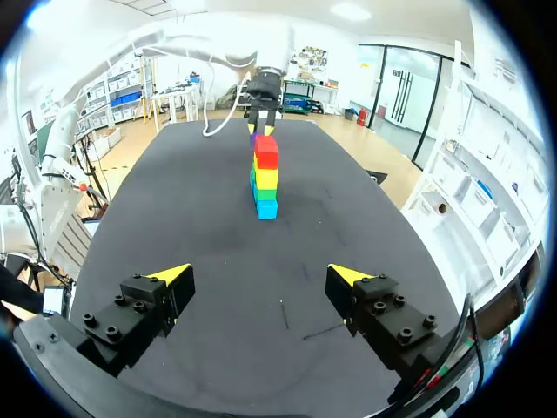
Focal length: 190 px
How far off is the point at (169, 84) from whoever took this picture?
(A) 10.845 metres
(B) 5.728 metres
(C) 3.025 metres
(C) 3.025 metres
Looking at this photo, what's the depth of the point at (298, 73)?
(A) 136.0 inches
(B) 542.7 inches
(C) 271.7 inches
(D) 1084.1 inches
(A) 136.0 inches
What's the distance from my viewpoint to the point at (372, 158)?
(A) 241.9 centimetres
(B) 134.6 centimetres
(A) 241.9 centimetres
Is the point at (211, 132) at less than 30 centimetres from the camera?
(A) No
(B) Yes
(A) No
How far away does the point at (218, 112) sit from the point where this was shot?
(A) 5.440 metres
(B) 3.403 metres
(B) 3.403 metres
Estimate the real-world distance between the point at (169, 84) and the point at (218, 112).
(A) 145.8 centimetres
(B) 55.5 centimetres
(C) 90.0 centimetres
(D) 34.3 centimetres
(A) 145.8 centimetres
